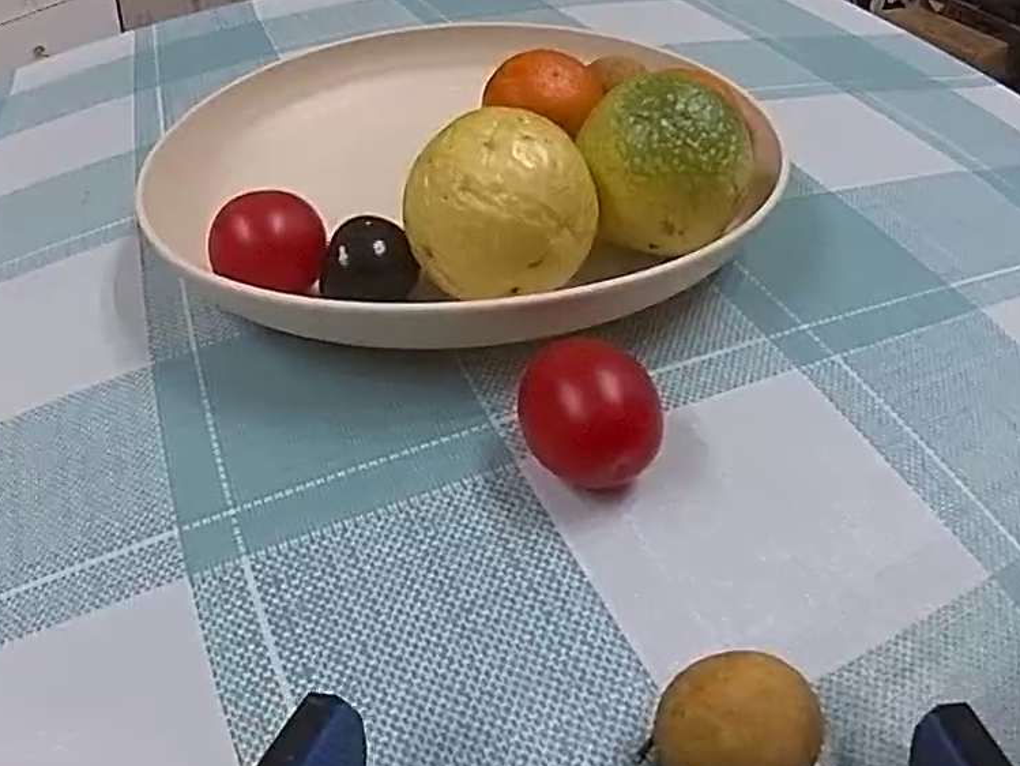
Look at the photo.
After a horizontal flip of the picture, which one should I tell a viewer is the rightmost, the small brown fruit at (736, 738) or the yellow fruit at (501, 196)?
The yellow fruit.
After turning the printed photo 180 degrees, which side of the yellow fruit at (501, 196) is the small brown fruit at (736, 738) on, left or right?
Left.
